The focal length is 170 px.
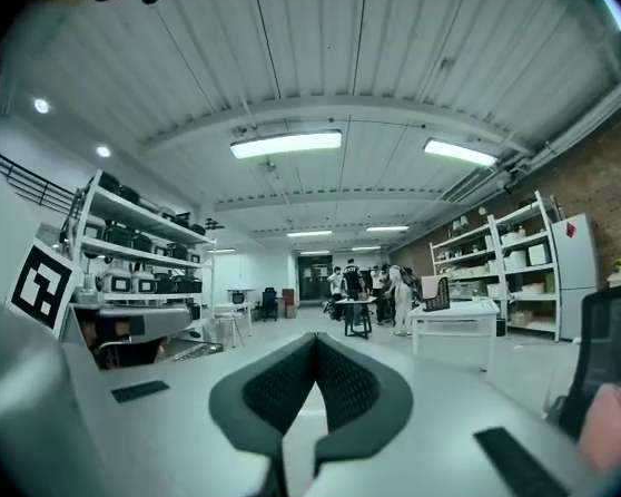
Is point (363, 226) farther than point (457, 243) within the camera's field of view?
Yes

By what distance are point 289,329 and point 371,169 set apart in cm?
388.3

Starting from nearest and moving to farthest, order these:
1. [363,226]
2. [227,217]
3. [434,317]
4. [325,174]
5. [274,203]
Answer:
[434,317]
[325,174]
[274,203]
[227,217]
[363,226]

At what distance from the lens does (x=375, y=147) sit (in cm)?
201.5

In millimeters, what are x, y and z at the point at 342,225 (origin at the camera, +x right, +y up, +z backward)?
(955, 694, -4983)

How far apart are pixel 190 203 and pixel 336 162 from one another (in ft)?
8.838

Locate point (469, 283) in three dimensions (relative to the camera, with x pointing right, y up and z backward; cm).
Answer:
(304.4, -66.6, -242.8)

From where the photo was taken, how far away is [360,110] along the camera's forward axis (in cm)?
130.1

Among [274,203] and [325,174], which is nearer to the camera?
[325,174]

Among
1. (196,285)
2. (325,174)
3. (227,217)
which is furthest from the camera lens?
(227,217)

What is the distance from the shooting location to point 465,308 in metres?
1.133

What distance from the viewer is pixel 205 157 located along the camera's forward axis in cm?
200.7

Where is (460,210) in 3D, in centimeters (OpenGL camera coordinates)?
(359.5, 95.6, -315.5)

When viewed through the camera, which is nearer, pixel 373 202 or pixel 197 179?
pixel 197 179

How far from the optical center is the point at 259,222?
453.6 centimetres

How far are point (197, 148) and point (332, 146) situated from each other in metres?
1.750

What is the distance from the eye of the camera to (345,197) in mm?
3147

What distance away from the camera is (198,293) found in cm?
217.8

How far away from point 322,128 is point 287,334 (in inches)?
149.60

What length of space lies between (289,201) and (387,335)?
3.239 metres

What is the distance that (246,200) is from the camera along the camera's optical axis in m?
3.273

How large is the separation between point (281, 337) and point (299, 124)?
3736mm

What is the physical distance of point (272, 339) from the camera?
3.176m
